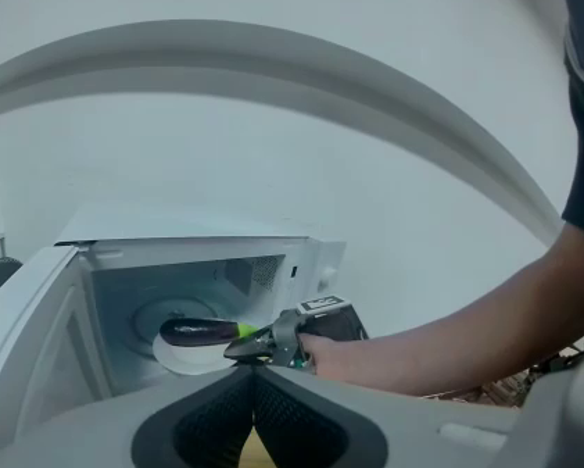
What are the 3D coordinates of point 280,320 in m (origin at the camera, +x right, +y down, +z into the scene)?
(-0.011, 0.102, 0.235)

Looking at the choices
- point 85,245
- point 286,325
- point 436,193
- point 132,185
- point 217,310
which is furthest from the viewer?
point 436,193

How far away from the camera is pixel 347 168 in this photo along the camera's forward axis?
695 mm

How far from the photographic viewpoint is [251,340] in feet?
0.843

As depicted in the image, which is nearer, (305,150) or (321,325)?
(321,325)

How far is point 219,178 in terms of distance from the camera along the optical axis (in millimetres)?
614

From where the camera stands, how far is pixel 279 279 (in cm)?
37.6

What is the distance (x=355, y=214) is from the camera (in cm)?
72.9

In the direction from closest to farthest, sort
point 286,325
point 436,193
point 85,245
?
1. point 85,245
2. point 286,325
3. point 436,193

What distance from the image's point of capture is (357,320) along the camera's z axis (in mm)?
249

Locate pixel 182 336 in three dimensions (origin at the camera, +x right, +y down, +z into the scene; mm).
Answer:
(-172, 162, 276)

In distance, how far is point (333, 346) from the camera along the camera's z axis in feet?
0.655

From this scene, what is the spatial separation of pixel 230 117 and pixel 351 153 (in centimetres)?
39.5

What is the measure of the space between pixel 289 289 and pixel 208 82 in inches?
25.45

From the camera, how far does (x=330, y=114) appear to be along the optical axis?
0.653m

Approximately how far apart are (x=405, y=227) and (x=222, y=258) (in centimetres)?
74.1

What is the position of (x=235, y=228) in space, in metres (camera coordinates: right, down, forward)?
(-0.087, -0.010, 0.315)

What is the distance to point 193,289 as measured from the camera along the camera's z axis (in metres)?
0.480

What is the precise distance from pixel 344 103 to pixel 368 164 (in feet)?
0.701

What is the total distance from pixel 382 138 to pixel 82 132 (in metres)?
1.016

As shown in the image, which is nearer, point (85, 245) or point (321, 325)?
point (85, 245)

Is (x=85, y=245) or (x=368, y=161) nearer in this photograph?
(x=85, y=245)

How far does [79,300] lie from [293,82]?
0.752 meters
